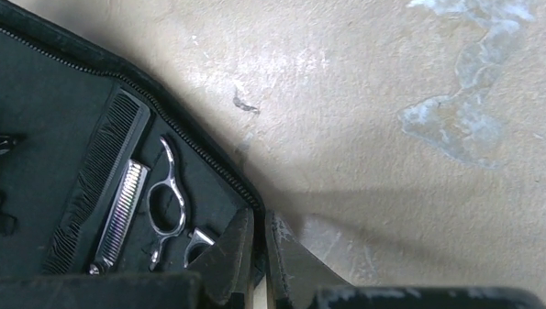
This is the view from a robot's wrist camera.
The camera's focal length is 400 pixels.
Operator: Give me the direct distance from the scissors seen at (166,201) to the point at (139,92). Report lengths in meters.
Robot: Roughly 0.050 meters.
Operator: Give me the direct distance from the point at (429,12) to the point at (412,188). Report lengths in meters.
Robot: Roughly 0.058 meters.
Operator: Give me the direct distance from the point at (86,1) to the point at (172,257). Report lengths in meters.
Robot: Roughly 0.128 meters.
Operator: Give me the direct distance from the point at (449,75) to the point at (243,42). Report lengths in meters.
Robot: Roughly 0.075 meters.
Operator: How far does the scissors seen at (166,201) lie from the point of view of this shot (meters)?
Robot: Roughly 0.182 meters.
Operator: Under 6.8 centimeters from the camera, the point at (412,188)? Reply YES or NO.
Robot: NO.
